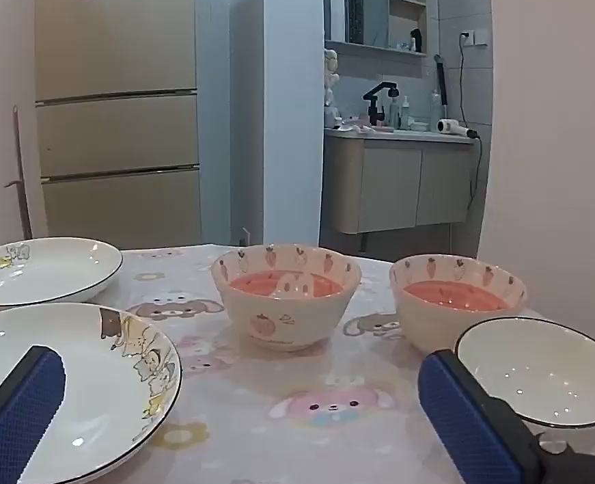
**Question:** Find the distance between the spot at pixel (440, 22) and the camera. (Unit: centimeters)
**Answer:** 208.1 cm

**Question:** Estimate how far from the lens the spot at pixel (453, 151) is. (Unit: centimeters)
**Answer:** 183.1 cm

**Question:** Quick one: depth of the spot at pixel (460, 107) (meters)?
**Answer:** 2.086 m

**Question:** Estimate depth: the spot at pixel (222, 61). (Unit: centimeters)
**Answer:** 174.2 cm

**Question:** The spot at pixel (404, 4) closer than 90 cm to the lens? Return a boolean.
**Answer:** false

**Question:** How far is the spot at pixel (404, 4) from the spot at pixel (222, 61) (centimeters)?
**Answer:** 106.8 cm

